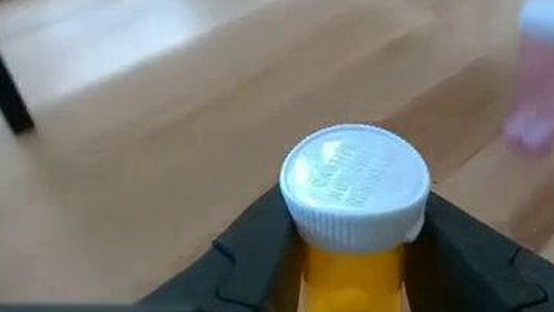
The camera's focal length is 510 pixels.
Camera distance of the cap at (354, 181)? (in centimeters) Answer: around 8.7 cm
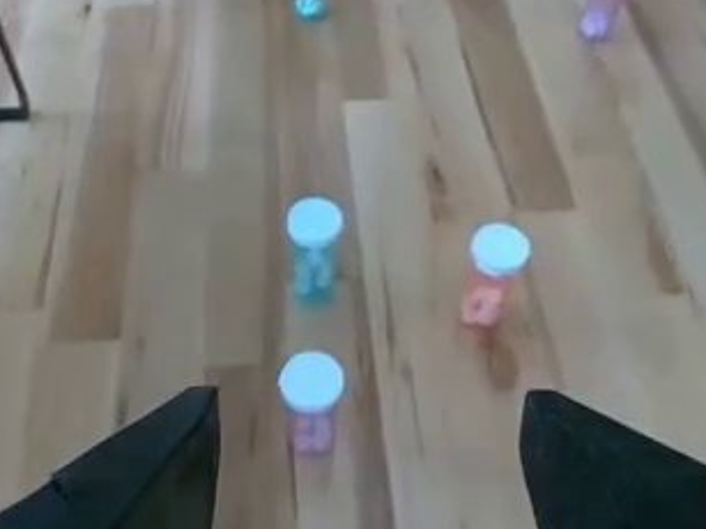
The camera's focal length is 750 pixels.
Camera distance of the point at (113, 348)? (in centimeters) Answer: around 38.2 cm
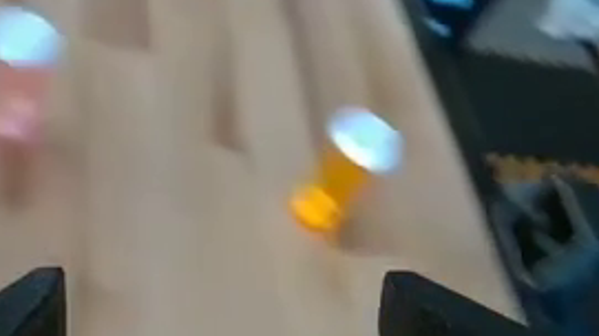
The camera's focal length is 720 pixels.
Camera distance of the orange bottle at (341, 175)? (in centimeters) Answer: around 33.4 cm
